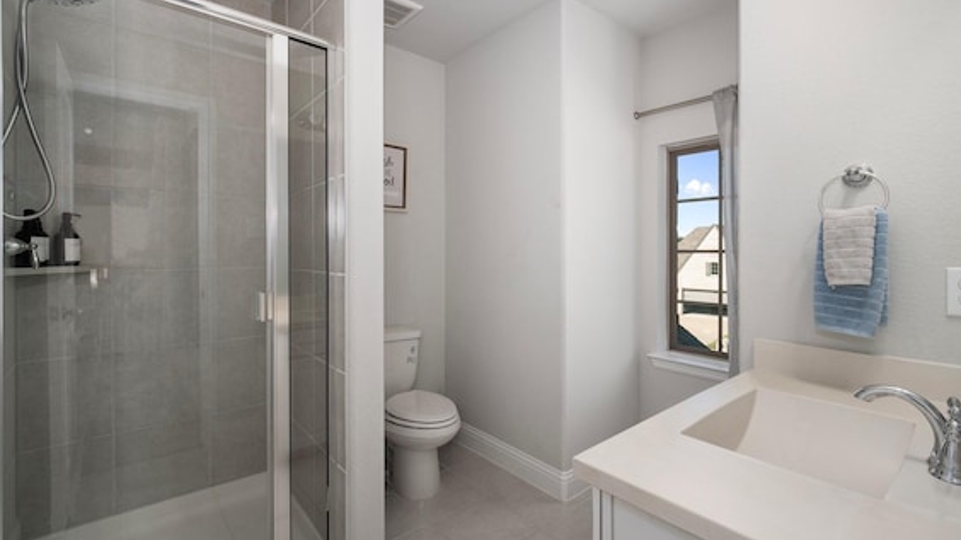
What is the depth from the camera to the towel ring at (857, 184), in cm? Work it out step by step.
Edge pixels: (818, 194), (890, 190)
Actual span across the view ~ 20.6 cm
Apparent span = sqrt((890 - 818)**2 + (194 - 190)**2) = 72 px
Focal length ~ 430 px
Depth = focal length * actual span / apparent span = 430 * 20.6 / 72 = 123.0 cm
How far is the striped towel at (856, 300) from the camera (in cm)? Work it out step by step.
Edge pixels: (875, 212), (875, 334)
Actual span across the view ~ 34.1 cm
Apparent span = 334 - 212 = 122 px
Depth = focal length * actual span / apparent span = 430 * 34.1 / 122 = 120.2 cm
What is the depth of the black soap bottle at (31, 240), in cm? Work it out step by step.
Edge pixels: (30, 208), (36, 266)
Actual span across the view ~ 18.9 cm
Apparent span = sqrt((36 - 30)**2 + (266 - 208)**2) = 58 px
Depth = focal length * actual span / apparent span = 430 * 18.9 / 58 = 140.1 cm
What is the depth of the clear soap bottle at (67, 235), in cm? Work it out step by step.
Edge pixels: (67, 211), (67, 265)
Actual span across the view ~ 19.0 cm
Apparent span = 265 - 211 = 54 px
Depth = focal length * actual span / apparent span = 430 * 19.0 / 54 = 151.3 cm
